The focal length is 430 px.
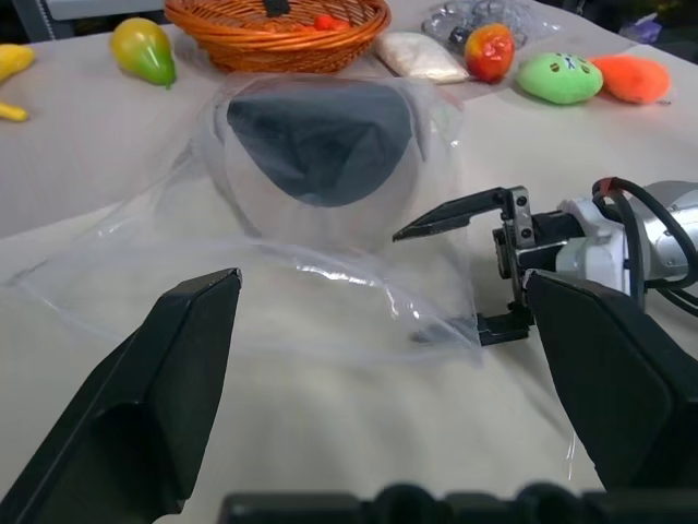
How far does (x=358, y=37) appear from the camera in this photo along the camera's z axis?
46.5cm

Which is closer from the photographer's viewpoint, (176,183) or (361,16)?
(176,183)

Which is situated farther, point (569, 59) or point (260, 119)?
point (569, 59)

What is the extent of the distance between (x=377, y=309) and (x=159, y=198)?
20.0cm

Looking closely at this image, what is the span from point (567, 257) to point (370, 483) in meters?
0.153

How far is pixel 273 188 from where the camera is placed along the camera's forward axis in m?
0.335

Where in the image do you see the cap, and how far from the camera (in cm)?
[322,135], 33.9 cm

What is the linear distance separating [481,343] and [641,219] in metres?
0.110

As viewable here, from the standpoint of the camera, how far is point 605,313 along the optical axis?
0.073 metres

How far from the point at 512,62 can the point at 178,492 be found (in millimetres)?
586

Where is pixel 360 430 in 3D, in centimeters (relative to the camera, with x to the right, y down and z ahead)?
(0.6, 9.3, 23.8)

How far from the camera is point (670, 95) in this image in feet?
1.801

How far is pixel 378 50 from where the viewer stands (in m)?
0.549

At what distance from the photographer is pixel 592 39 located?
0.654m

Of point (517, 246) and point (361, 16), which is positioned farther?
point (361, 16)

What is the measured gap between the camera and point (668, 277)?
0.220 m

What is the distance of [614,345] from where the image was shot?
7.0 cm

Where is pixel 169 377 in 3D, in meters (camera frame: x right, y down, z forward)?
(-0.027, 0.017, 0.064)
